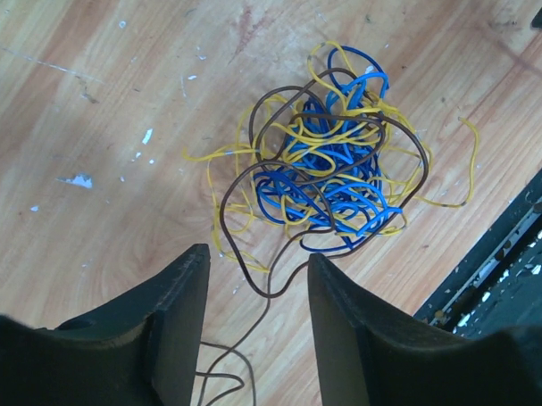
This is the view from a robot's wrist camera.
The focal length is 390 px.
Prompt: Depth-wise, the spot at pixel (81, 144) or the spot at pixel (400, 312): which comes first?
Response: the spot at pixel (400, 312)

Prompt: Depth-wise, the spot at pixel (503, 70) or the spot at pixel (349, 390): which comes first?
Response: the spot at pixel (349, 390)

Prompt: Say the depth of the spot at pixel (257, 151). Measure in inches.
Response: 8.4 in

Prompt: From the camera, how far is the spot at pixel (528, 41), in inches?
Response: 9.1 in

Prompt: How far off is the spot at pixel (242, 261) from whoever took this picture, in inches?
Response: 9.0 in

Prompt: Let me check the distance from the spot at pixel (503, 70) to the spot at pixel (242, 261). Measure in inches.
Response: 7.6 in

